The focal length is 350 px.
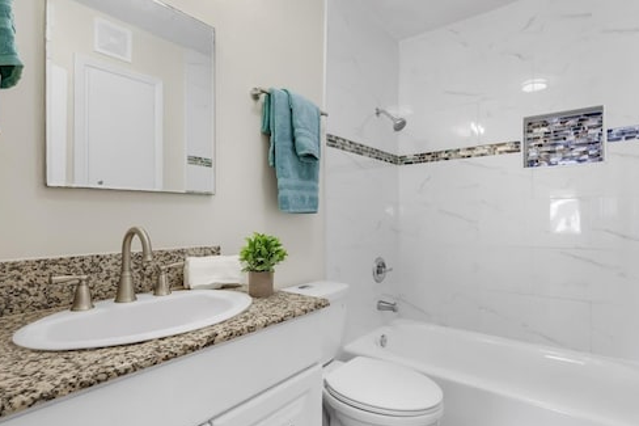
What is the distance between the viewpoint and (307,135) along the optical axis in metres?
1.61

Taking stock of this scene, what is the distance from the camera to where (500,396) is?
5.03 feet

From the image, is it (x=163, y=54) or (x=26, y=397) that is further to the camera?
(x=163, y=54)

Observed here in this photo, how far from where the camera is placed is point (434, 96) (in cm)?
248

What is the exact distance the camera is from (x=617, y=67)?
1839 mm

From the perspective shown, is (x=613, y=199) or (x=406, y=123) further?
(x=406, y=123)

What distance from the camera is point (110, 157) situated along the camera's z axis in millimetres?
1155

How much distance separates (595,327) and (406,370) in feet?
3.96

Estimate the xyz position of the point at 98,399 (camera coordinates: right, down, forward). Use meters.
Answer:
(-0.38, 0.32, 0.62)

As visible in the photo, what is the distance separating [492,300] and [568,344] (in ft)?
1.50

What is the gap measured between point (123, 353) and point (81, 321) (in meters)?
0.34

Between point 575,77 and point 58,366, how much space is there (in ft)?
8.38

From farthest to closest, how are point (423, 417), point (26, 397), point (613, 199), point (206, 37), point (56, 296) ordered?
point (613, 199), point (206, 37), point (423, 417), point (56, 296), point (26, 397)

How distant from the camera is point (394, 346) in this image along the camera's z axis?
2.28m

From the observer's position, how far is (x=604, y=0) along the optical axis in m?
1.88

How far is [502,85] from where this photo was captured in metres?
2.20

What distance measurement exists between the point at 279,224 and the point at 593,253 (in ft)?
5.71

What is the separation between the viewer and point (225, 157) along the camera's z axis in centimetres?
149

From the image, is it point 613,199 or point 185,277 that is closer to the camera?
point 185,277

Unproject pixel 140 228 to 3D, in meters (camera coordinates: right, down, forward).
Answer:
(-0.54, 0.05, 1.11)

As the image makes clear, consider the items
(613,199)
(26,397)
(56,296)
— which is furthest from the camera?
(613,199)

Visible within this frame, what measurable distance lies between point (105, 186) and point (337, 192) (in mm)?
1177

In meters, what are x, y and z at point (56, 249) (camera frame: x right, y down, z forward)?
(-0.73, 0.11, 1.03)
